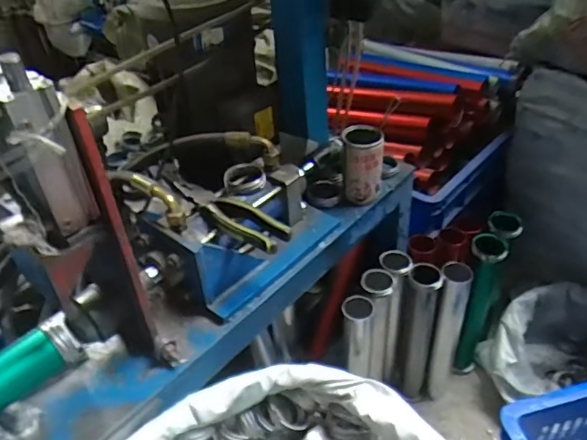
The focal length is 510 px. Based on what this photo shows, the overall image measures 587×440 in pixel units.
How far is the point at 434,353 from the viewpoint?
1019 millimetres

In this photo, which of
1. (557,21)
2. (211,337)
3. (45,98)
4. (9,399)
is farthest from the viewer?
(557,21)

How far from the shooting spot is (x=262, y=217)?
65.7cm

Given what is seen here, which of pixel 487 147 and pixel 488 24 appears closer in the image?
pixel 487 147

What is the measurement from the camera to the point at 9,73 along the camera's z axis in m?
0.386

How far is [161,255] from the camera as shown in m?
0.625

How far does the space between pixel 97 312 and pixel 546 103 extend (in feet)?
3.154

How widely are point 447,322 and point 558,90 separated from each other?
20.73 inches

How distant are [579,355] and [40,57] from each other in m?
2.196

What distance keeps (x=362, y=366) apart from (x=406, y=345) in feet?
0.402

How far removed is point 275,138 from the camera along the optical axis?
859mm

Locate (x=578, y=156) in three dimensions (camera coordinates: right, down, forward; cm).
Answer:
(58.2, -12.9, 104.0)

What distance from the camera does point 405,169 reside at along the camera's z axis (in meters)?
0.892

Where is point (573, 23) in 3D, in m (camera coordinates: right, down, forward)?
(0.548, -0.385, 0.997)

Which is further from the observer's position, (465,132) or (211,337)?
(465,132)

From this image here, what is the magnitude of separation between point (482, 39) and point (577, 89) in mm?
402

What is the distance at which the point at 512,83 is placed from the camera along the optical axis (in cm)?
119.4

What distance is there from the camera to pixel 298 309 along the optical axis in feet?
3.701

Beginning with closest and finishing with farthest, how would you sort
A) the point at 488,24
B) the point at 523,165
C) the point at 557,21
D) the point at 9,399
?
1. the point at 9,399
2. the point at 557,21
3. the point at 523,165
4. the point at 488,24

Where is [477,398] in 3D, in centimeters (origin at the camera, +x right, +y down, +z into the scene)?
(39.0, 37.8, 107.9)

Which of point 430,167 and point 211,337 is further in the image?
point 430,167

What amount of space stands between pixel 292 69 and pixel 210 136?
0.604 ft

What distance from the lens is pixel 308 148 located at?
0.832 meters
